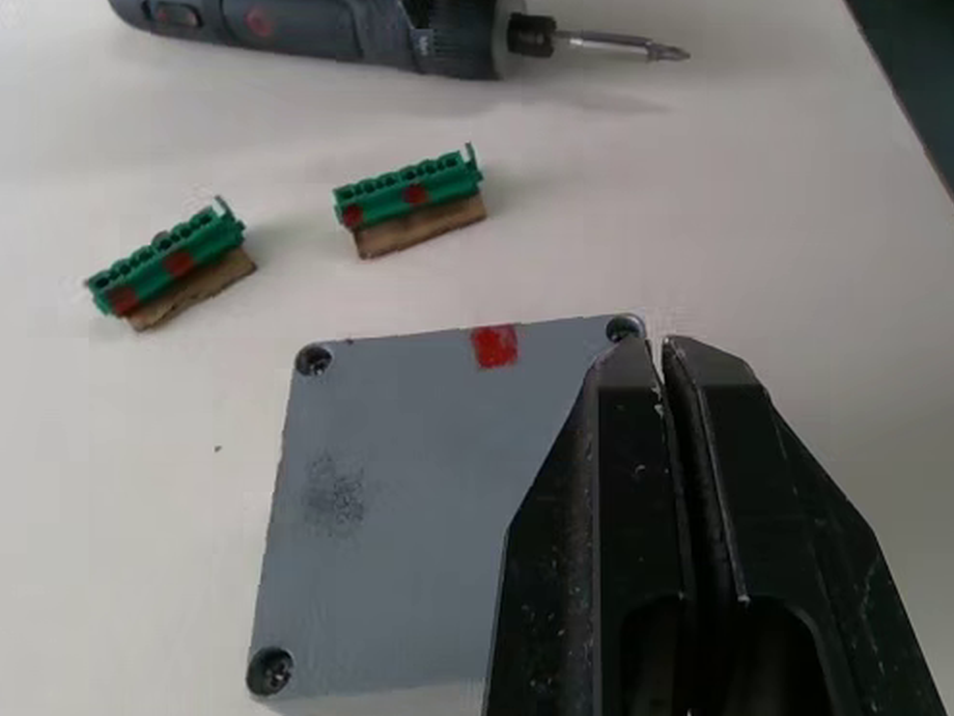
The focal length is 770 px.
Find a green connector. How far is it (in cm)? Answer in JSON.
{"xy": [199, 240], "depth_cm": 24.3}
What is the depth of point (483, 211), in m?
0.260
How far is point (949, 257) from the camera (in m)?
0.247
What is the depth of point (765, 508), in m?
0.063
